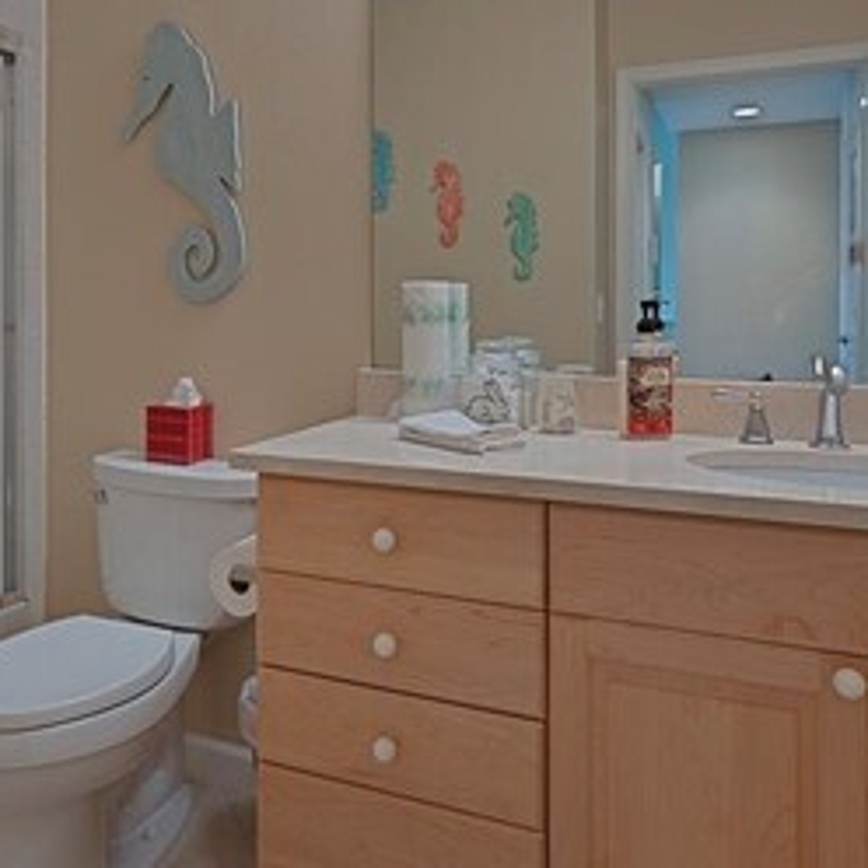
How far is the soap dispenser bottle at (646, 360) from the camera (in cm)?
164.2
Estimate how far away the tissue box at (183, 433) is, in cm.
212.3
